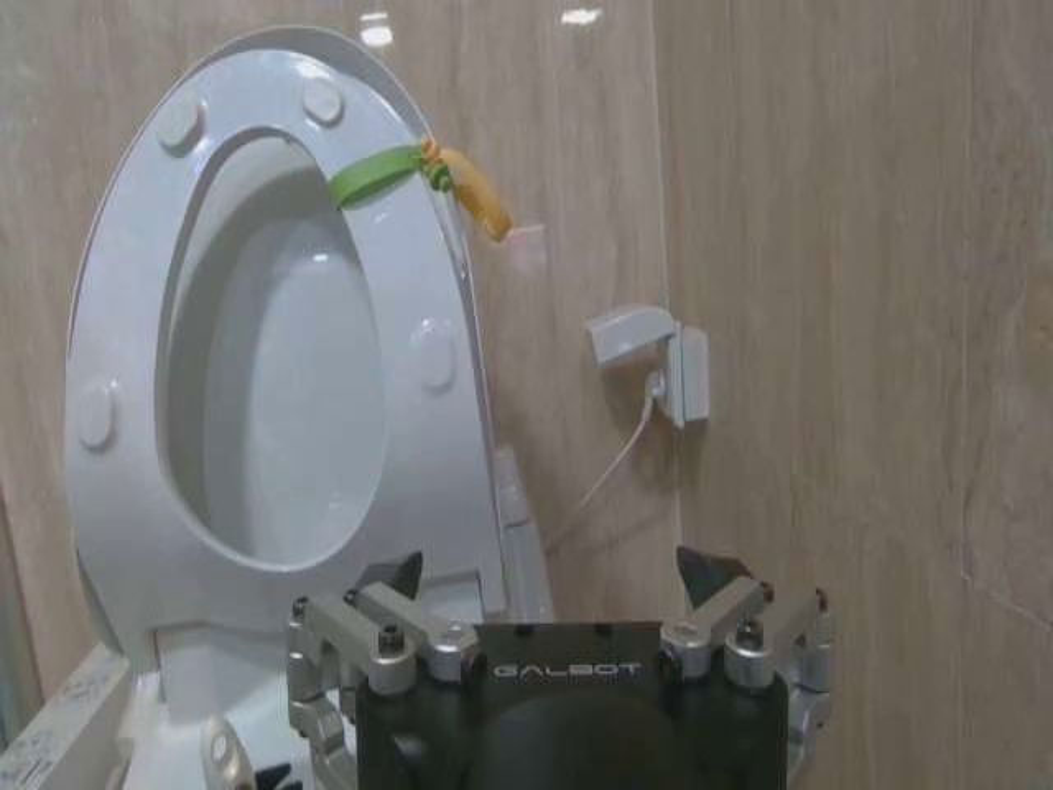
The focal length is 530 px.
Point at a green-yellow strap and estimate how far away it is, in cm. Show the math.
Position in the image: (379, 171)
Opposite edges: (330, 195), (420, 150)
Size in the image = sqrt((420 - 330)^2 + (195 - 150)^2) = 101 px
Real size: about 8.6 cm
Distance from the camera = focal length * real size / size in the image = 530 * 8.6 / 101 = 45.1 cm
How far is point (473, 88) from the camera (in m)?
0.812
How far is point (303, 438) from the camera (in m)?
0.541
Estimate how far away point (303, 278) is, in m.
0.544
